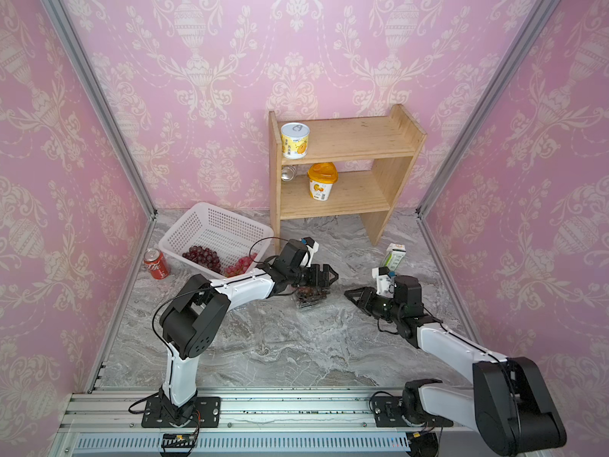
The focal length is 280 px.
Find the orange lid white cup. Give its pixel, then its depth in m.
(322, 176), 0.895 m
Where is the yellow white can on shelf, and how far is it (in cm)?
(294, 143), 72.2 cm
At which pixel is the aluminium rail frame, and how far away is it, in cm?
(337, 420), 74.4 cm
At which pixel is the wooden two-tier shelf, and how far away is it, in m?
(356, 167), 1.095 m
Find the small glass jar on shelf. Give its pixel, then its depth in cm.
(288, 171), 96.4 cm
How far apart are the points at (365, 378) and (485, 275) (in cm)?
51.8
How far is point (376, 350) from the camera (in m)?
0.86
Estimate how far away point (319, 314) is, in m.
0.93
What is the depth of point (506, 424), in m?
0.41
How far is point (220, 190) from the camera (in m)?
1.19
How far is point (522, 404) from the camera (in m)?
0.44
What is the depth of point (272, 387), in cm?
81.5
